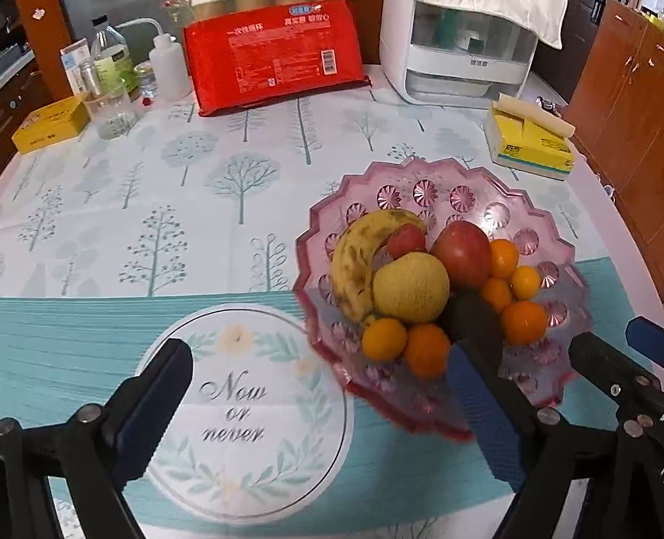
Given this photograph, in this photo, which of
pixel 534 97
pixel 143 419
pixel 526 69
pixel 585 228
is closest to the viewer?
pixel 143 419

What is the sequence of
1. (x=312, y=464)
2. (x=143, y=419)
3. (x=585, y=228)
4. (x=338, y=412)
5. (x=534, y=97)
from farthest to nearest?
(x=534, y=97)
(x=585, y=228)
(x=338, y=412)
(x=312, y=464)
(x=143, y=419)

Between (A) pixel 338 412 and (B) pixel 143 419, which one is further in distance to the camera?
(A) pixel 338 412

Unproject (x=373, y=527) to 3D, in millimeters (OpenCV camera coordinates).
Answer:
(36, 210, 217)

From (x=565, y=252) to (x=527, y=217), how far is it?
57mm

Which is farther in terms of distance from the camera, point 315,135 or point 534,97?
point 534,97

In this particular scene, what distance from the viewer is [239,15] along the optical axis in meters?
0.385

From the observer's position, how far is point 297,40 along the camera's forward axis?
1.437 feet

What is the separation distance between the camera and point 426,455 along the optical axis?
251 millimetres

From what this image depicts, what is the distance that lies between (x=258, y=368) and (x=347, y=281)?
4.41 inches

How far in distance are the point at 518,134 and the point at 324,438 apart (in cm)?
45.9

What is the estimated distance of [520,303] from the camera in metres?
0.266

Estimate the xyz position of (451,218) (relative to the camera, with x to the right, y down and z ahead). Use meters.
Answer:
(0.130, -0.054, 0.351)

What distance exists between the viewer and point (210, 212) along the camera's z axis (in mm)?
380

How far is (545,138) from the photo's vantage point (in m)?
0.410

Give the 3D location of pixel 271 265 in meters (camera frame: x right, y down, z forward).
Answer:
(-0.062, -0.004, 0.345)

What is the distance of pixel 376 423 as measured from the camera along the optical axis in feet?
0.874

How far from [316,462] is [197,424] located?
10.6 cm

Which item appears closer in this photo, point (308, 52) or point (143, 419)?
point (143, 419)

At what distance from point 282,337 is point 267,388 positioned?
0.050 meters

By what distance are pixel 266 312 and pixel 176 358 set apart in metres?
0.216

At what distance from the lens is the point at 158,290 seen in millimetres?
323

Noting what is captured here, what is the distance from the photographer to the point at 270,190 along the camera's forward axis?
40.1cm
